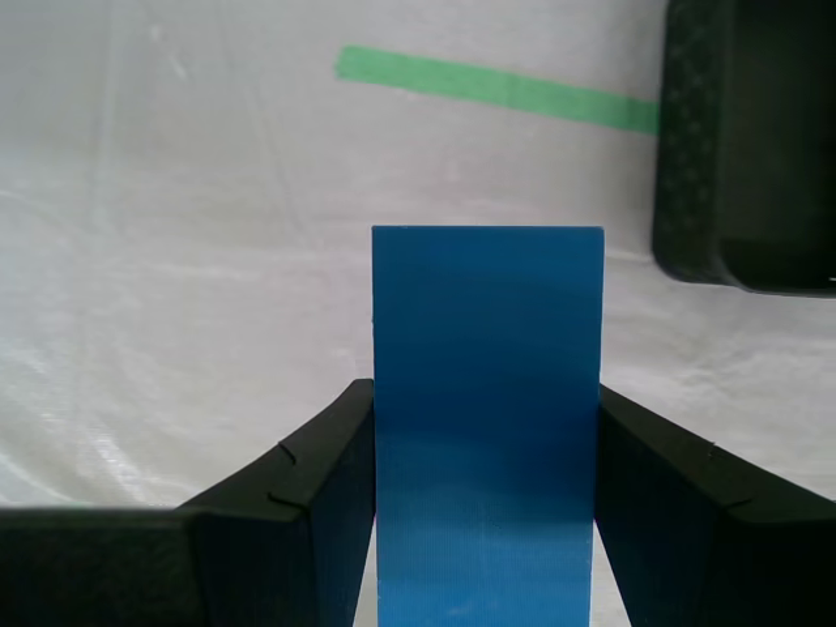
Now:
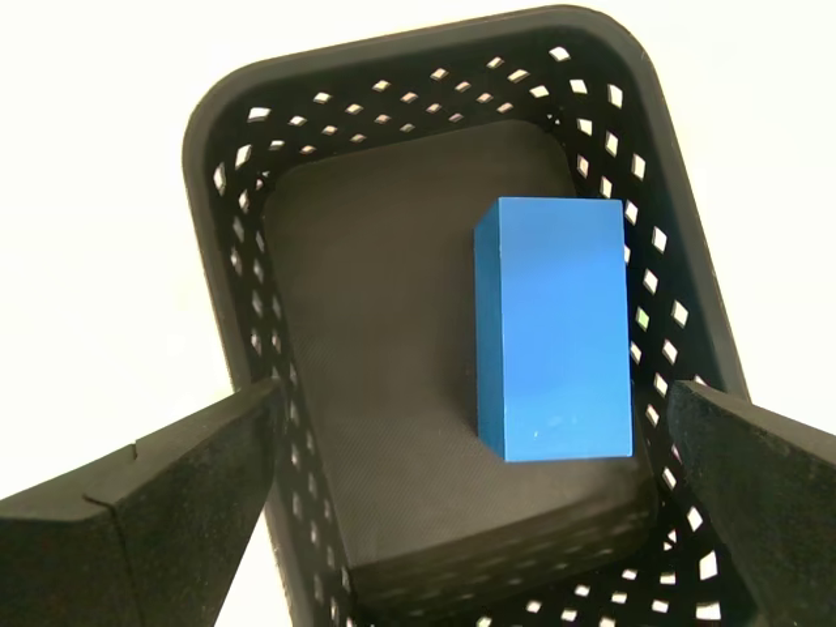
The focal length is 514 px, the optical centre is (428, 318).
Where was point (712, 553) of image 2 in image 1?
out of view
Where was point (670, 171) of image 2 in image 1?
out of view
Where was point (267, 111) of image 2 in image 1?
out of view
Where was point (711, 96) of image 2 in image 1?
out of view
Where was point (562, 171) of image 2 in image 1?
out of view
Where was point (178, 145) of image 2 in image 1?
out of view
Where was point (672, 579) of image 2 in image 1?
out of view
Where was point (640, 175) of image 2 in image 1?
out of view
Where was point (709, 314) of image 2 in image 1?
out of view
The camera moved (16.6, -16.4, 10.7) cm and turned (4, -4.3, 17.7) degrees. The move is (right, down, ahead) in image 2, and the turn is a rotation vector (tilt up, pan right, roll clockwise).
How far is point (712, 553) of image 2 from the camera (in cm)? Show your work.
Same point in image 1: out of view, so can't triangulate
Depth by eye ≈ 16.8 cm
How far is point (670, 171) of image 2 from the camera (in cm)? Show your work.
Same point in image 1: out of view, so can't triangulate
Depth by eye ≈ 15.0 cm
